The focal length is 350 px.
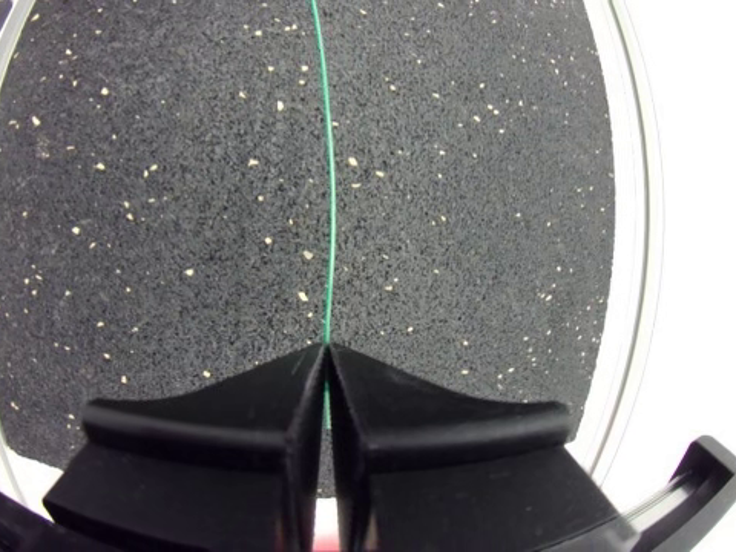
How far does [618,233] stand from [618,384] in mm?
199

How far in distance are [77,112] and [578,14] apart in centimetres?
53.1

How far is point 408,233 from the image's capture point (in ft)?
0.765

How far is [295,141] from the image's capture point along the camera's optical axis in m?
0.202

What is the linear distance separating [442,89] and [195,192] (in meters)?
0.189

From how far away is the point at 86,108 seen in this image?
0.153 m

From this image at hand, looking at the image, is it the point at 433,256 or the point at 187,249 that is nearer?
the point at 187,249

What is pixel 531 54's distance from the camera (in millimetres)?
257

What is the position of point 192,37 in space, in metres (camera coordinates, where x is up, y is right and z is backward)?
(0.159, -0.113, -0.170)

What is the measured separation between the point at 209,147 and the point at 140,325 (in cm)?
12.0

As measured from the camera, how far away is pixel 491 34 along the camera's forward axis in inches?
9.50

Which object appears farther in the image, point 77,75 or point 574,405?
point 574,405

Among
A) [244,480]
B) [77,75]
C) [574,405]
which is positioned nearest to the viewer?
[244,480]

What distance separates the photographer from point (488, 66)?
0.796 ft

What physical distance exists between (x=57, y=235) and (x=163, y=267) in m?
0.083

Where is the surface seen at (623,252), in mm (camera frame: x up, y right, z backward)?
(24, 317, -345)

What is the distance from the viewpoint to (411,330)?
0.795ft

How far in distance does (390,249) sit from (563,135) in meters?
0.213

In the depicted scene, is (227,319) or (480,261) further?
(480,261)

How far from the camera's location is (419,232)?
0.236 m

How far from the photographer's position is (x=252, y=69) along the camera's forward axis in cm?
18.7

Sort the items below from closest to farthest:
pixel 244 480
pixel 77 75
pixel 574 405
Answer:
1. pixel 244 480
2. pixel 77 75
3. pixel 574 405

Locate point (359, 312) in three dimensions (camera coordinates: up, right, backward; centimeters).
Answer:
(-2.4, -0.5, -22.8)
